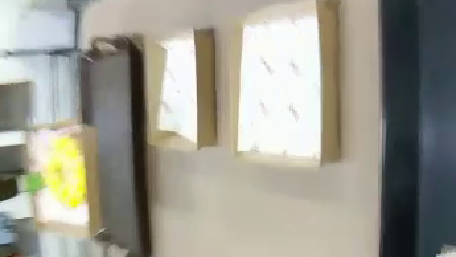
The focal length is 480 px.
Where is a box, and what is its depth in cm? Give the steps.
Pixel: (286, 62)
Endpoints: (285, 4), (285, 164)
Size in pixels = 164 - 4 = 160 px
Real size ≈ 15.0 cm
Depth = focal length * real size / size in pixels = 480 * 15.0 / 160 = 45.0 cm
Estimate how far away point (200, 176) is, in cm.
61.1
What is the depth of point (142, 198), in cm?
75.1
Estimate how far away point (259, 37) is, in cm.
46.2
